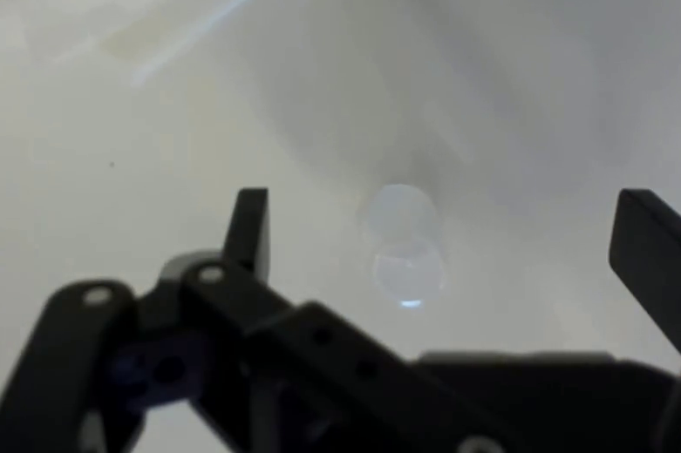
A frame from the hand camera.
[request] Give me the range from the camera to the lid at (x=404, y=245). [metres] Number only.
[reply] 0.199
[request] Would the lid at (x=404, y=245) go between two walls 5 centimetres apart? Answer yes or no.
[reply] yes
